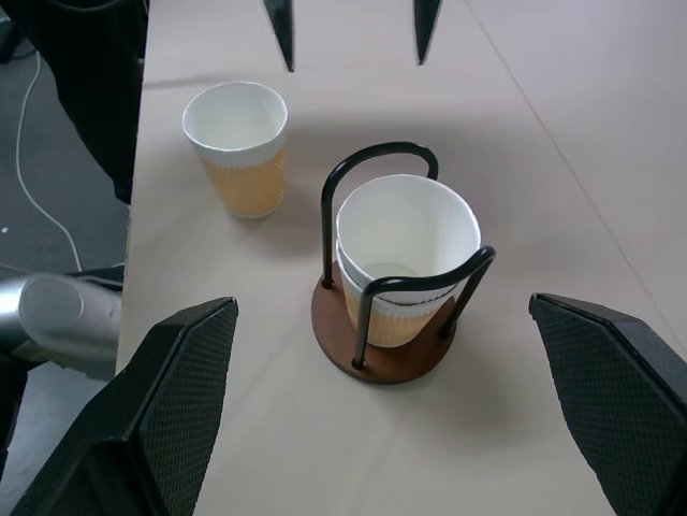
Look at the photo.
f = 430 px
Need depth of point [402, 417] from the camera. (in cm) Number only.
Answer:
28.1
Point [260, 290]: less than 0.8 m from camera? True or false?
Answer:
True.
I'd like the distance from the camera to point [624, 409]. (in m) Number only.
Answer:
0.070
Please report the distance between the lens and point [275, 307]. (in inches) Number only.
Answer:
12.7
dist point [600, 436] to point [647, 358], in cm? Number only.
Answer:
1.9
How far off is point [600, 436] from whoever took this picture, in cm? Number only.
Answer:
7.6
